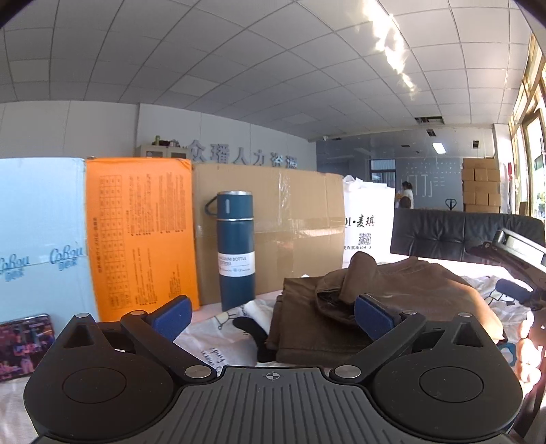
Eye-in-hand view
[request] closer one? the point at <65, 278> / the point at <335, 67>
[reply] the point at <65, 278>
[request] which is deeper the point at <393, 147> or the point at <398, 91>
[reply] the point at <393, 147>
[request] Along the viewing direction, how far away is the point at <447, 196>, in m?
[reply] approx. 4.59 m
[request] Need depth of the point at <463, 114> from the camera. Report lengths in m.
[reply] approx. 3.16 m
